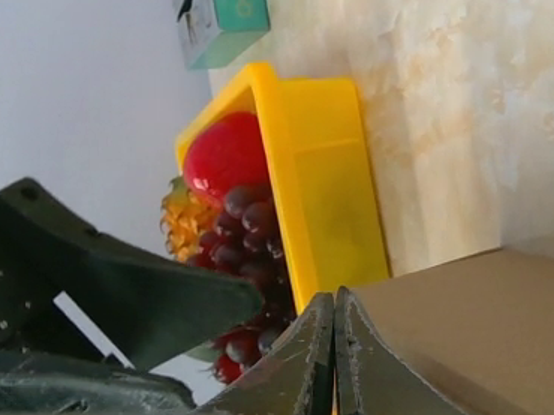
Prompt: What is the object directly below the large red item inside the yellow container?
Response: It is a bunch of dark red or purple grapes, which may be artificial.

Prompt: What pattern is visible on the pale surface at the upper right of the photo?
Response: The surface has a mottled, marble-like pattern in cream and tan.

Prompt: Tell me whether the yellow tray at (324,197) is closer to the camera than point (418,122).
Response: no

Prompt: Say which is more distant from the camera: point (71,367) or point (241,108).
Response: point (241,108)

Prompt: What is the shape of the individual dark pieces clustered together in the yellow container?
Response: The individual pieces are rounded, approximately spherical or oval.

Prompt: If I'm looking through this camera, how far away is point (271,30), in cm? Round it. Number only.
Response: 47

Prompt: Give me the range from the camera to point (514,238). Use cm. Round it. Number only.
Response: 23

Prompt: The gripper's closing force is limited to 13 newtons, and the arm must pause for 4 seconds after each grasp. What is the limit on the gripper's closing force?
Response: 13 newtons

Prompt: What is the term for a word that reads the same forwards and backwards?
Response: A palindrome

